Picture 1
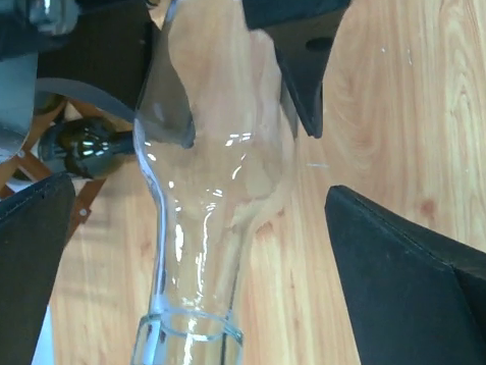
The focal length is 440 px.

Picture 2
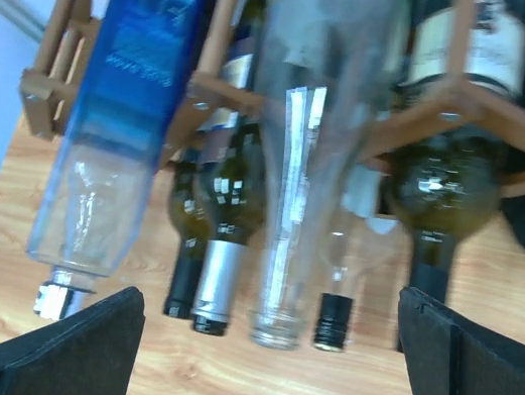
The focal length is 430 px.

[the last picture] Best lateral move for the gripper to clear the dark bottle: left.
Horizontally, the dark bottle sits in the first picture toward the left.
